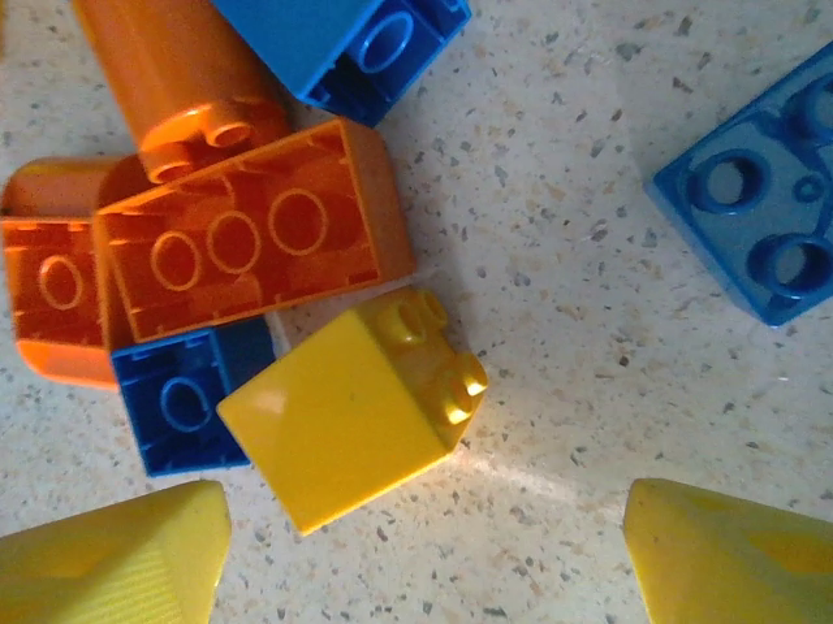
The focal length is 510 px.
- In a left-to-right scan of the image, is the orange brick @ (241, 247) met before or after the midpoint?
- before
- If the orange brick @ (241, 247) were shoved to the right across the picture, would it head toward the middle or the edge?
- the middle
